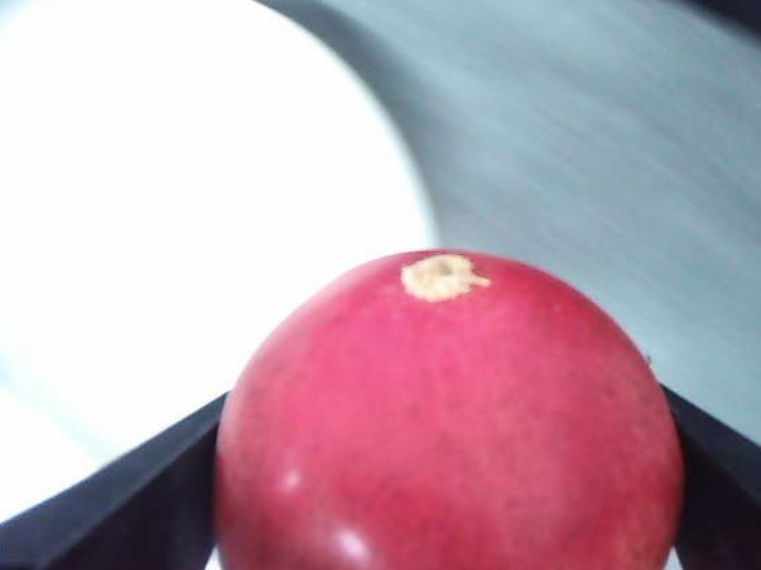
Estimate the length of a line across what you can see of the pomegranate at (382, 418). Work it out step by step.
True span ~ 6.4 cm
Endpoints: (223, 418), (670, 418)
Apparent span = 670 - 223 = 447 px
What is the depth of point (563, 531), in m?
0.069
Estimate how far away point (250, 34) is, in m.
0.211
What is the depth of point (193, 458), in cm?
8.9
